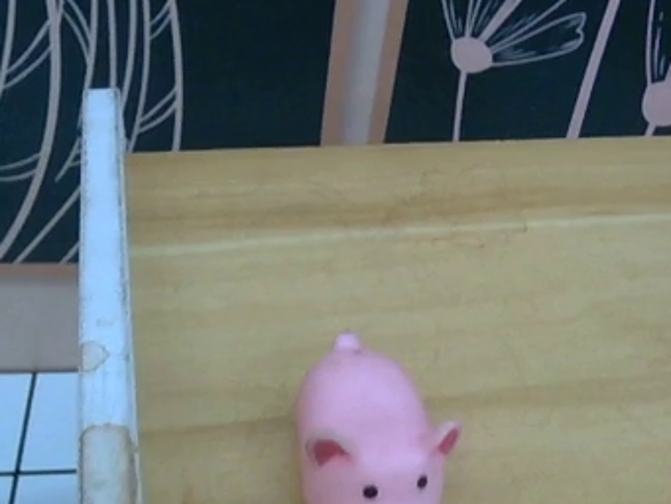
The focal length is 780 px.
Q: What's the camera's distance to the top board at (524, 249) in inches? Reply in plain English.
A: The top board at (524, 249) appears at a camera distance of 10.1 in.
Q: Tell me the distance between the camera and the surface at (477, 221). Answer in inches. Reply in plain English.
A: The distance from the camera to the surface at (477, 221) comes out to 10.5 in.
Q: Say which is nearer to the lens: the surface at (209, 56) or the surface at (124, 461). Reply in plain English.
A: Depth-wise, of the surface at (209, 56) and the surface at (124, 461), the nearer is the surface at (124, 461).
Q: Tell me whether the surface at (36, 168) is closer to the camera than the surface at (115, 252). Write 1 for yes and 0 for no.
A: 0
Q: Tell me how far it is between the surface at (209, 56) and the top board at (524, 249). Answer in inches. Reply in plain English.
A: The surface at (209, 56) and the top board at (524, 249) sit about 11.3 in from each other.
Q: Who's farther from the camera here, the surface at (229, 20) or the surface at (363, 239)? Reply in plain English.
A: Between the surface at (229, 20) and the surface at (363, 239), the object deeper in the scene is the surface at (229, 20).
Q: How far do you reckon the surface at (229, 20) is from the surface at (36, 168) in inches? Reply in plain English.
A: The distance separating the surface at (229, 20) and the surface at (36, 168) is roughly 6.3 in.
